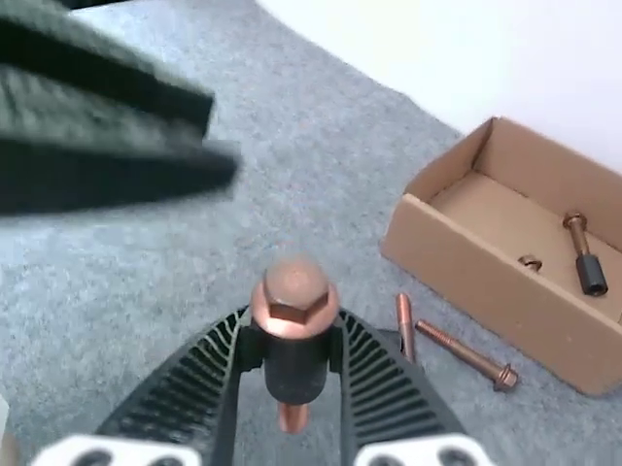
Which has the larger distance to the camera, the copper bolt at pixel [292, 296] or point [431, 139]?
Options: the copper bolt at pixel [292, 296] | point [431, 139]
point [431, 139]
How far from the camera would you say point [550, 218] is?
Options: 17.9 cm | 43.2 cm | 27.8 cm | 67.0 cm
43.2 cm
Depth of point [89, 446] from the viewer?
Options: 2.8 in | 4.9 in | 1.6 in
2.8 in
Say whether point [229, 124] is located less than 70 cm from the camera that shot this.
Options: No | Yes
Yes
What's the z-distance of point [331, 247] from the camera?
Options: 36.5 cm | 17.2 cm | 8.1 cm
36.5 cm
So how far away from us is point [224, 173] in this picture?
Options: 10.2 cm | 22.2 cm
10.2 cm
